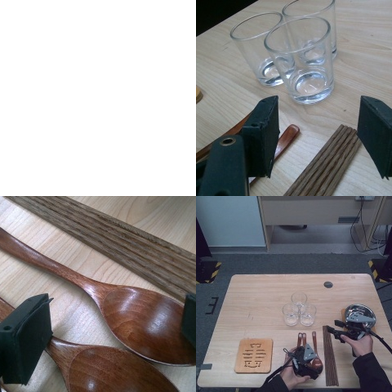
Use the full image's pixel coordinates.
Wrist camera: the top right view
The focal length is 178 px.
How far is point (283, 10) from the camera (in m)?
0.243
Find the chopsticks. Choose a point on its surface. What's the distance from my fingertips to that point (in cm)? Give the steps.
Where the fingertips would meet: pixel (318, 108), depth ≈ 11.2 cm
Chopsticks: pixel (327, 163), depth ≈ 17.0 cm
Ahead = object depth - fingertip depth = 17.0 - 11.2 = 5.8 cm
Right of the fingertips ≈ 1.4 cm
Down from the fingertips ≈ 5.6 cm
Total distance = √(ahead² + right² + down²) = √(5.8² + 1.4² + 5.6²) = 8.2 cm
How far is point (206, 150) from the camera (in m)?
0.210
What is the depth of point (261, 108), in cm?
8.8
